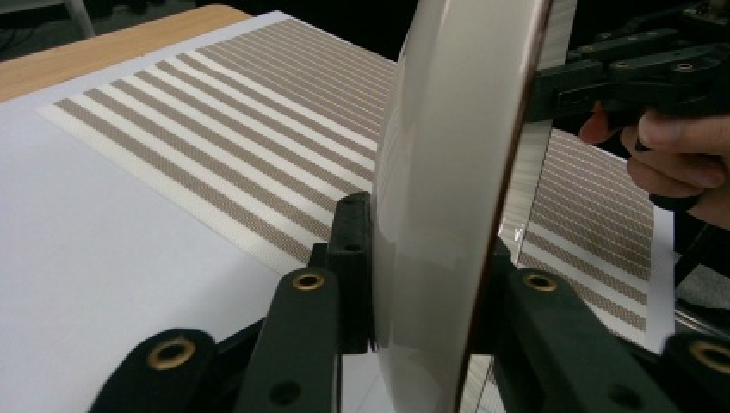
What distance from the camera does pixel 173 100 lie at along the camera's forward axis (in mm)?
319

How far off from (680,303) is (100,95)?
479 mm

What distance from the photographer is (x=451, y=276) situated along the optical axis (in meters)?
0.061

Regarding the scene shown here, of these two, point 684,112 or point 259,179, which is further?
point 259,179

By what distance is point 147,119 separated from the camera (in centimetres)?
29.8

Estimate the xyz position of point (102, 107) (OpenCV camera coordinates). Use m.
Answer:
(-0.212, -0.080, 0.299)

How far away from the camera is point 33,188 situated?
0.239 meters

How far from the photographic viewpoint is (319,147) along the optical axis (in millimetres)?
308

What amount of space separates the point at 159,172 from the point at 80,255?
0.075 meters

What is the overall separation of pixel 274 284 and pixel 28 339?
0.388 feet

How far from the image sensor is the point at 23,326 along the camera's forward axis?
0.184 meters

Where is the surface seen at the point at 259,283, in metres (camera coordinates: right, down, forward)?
(-0.062, 0.045, 0.219)

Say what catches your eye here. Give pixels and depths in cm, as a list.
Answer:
- plate (446, 172): 6.0 cm

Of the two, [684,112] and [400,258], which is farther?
[684,112]

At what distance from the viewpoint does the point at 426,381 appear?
0.230ft

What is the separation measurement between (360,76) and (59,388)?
345mm

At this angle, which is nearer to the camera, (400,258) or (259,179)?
(400,258)

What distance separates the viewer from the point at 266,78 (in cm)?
36.5
